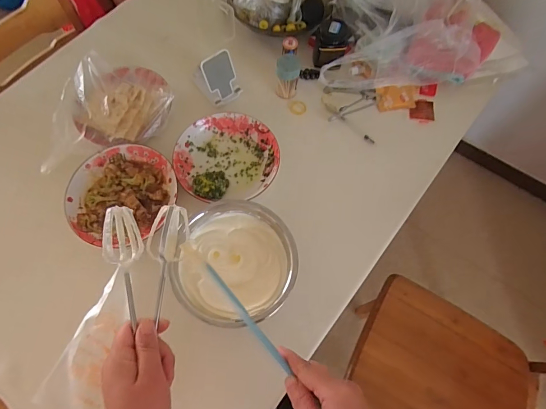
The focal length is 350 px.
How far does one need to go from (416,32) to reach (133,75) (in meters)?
0.596

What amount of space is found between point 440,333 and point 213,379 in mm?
595

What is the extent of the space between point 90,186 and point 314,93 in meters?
0.489

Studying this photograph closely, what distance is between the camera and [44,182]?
2.019 feet

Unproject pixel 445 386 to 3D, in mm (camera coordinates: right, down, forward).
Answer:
(393, 417, 826)

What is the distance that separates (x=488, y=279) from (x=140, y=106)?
1.263 meters

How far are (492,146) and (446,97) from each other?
1415 millimetres

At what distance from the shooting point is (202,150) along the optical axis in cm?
67.0

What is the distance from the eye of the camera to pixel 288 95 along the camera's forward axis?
72.4 cm

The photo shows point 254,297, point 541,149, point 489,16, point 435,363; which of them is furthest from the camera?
point 541,149

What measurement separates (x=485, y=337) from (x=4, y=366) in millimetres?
980

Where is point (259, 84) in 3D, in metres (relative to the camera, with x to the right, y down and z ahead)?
(-0.031, -0.267, 0.767)

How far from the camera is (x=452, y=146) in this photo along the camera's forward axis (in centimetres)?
70.4

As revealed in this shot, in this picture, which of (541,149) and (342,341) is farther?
(541,149)

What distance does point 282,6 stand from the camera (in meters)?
0.730

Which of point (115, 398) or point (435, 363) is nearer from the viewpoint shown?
point (115, 398)

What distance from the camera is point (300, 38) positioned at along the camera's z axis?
2.580ft

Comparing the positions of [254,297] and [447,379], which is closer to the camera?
[254,297]

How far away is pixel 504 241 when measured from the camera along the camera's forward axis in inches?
49.91

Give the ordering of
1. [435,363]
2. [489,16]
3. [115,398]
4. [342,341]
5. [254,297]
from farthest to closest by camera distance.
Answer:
[342,341]
[435,363]
[489,16]
[254,297]
[115,398]

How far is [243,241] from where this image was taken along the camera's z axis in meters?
0.567

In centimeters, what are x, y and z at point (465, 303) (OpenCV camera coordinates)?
(66.8, 34.8, 126.9)

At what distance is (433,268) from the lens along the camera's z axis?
1282 millimetres
